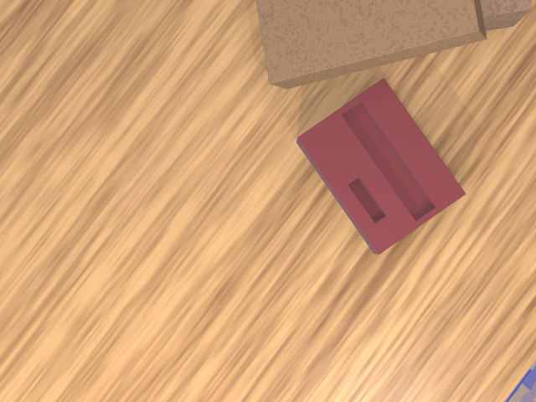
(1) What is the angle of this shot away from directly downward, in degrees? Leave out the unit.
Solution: 3
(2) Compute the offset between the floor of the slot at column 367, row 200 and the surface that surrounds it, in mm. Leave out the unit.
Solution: 9
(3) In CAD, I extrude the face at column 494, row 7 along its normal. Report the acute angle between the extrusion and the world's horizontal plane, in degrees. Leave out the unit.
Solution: 90
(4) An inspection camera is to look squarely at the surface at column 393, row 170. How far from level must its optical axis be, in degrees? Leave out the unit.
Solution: 90
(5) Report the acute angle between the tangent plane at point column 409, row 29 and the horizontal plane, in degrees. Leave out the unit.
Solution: 25
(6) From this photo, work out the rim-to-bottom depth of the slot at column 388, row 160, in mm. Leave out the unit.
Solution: 8
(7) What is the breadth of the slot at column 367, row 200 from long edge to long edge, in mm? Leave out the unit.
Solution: 12
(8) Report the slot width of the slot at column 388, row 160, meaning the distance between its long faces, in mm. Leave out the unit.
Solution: 21
